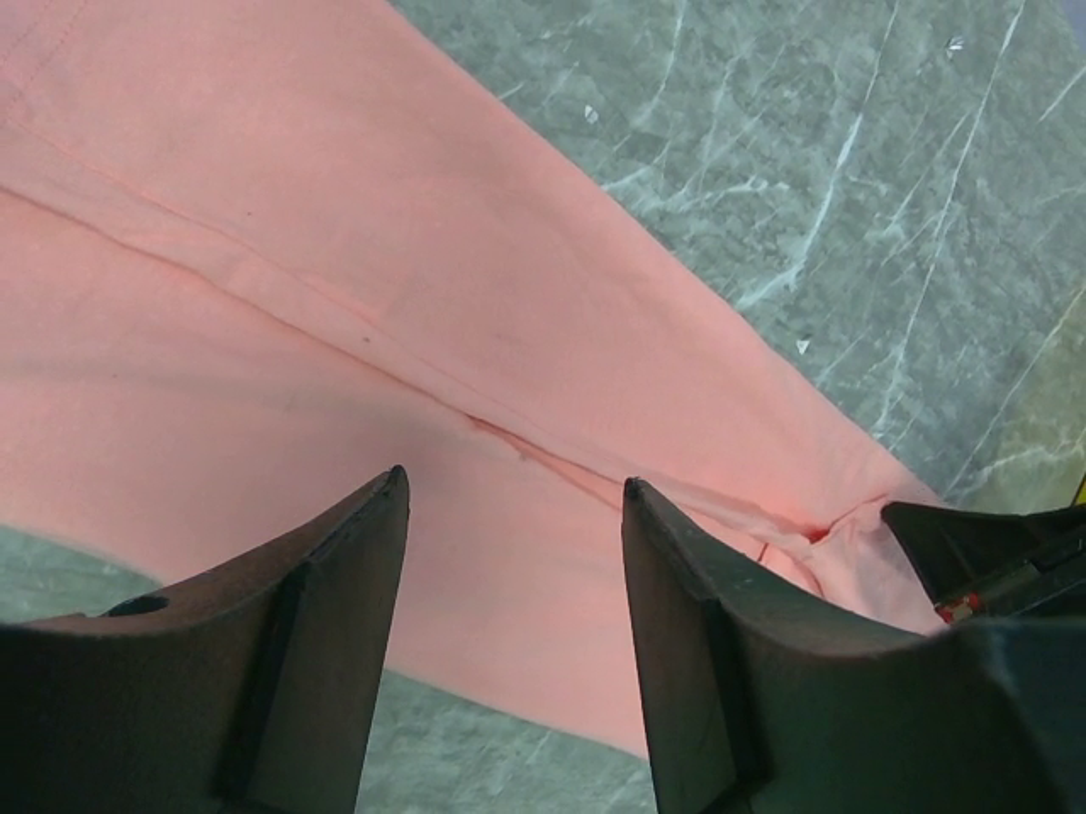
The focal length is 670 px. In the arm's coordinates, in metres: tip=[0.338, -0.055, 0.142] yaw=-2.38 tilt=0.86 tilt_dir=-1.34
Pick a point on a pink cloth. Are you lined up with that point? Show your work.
Pink cloth: at (299, 267)
Going straight down, the gripper lands at: (361, 407)
Offset right in the picture ≈ -0.021 m
Offset up in the picture ≈ 0.053 m
Picture right, in the arm's axes = (cos(yaw), sin(yaw)) = (cos(-2.38), sin(-2.38)) = (-0.724, -0.690)
Picture up, in the arm's axes = (-sin(yaw), cos(yaw)) = (0.690, -0.724)
Move = offset right × picture right + offset up × picture up = -0.021 × (-0.724, -0.690) + 0.053 × (0.690, -0.724) = (0.052, -0.024) m
Target = tip + move = (0.338, -0.055) + (0.052, -0.024) = (0.390, -0.079) m
Length of the move = √(0.052² + (-0.024)²) = 0.057 m
Lined up (within 0.02 m)? 0.057 ≥ 0.02, so no
